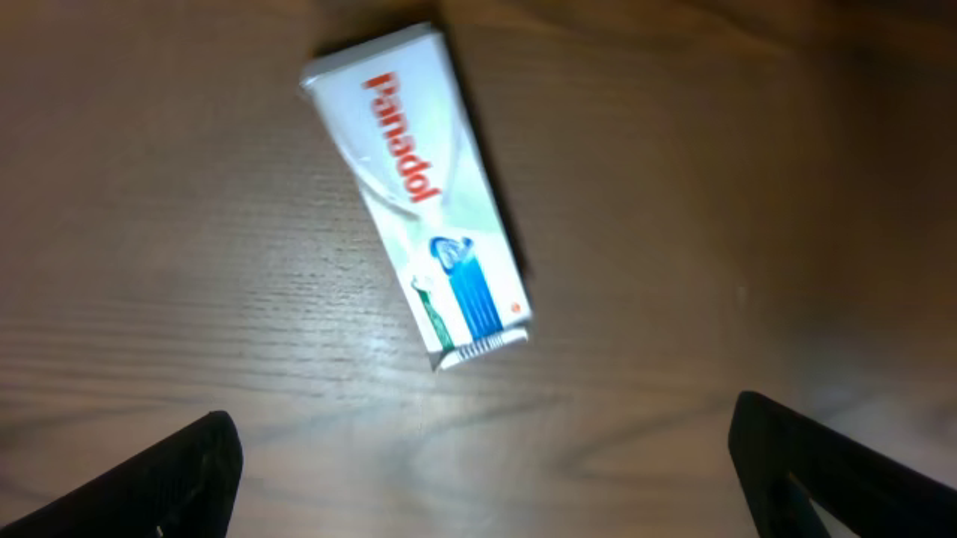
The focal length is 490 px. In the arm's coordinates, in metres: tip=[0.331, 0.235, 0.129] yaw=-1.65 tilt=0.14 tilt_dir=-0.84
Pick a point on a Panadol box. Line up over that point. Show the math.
Panadol box: pixel (419, 202)
Where the gripper would land: (449, 265)
Gap right in the image: about -0.011 m
Gap up in the image: about 0.027 m
Image right, in the arm's axes = (cos(yaw), sin(yaw)) = (cos(-1.65), sin(-1.65)) = (-0.079, -0.997)
Image up, in the arm's axes = (-sin(yaw), cos(yaw)) = (0.997, -0.079)
Move = gap right * image right + gap up * image up = -0.011 * (-0.079, -0.997) + 0.027 * (0.997, -0.079) = (0.028, 0.009) m
New position = tip + move = (0.331, 0.235) + (0.028, 0.009) = (0.359, 0.244) m
Distance to move = sqrt(0.028^2 + 0.009^2) = 0.029 m
Lined up before the move (within 0.02 m)? 0.029 >= 0.02, so no
